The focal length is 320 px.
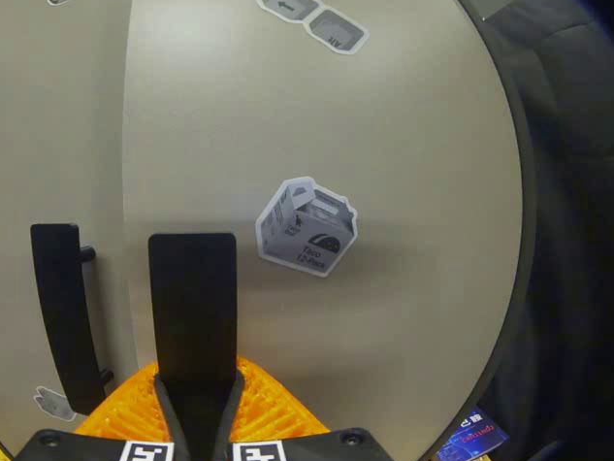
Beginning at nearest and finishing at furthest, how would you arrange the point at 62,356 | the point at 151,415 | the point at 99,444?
the point at 99,444 < the point at 151,415 < the point at 62,356

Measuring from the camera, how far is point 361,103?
143mm

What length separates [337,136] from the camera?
142mm

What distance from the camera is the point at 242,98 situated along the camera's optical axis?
0.430ft

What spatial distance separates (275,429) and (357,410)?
102 mm

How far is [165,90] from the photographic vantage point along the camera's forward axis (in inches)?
4.87

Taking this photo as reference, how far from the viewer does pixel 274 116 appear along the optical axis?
13.5 centimetres

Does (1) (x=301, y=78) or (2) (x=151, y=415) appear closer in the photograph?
(2) (x=151, y=415)

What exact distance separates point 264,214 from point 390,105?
91 mm

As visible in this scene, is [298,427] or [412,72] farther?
[412,72]

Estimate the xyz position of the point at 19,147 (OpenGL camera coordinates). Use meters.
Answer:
(-0.179, 0.064, -0.131)

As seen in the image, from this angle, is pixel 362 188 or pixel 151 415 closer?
pixel 151 415

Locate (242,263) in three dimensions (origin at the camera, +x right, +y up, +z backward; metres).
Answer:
(-0.029, -0.017, -0.138)

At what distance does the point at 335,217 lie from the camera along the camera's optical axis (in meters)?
0.146

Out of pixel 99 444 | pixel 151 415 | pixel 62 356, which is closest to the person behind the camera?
pixel 99 444

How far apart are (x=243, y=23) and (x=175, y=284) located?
14.8 cm

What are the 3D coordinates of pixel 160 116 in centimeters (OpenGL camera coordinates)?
(-6.5, 6.1, -12.5)

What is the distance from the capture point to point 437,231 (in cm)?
15.5

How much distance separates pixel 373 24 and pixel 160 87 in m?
0.127

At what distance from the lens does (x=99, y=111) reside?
0.140 m

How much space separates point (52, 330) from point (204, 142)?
133mm

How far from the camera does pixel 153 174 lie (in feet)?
0.416

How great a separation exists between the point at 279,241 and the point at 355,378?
98 mm
